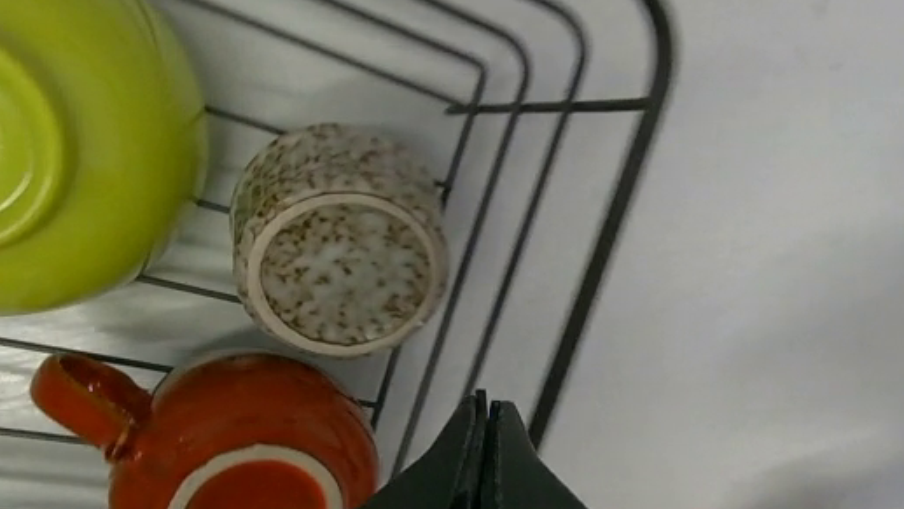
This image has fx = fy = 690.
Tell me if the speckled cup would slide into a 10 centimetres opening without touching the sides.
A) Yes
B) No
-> A
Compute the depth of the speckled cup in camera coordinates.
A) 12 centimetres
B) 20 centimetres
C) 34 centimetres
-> B
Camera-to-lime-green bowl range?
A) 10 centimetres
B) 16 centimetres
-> B
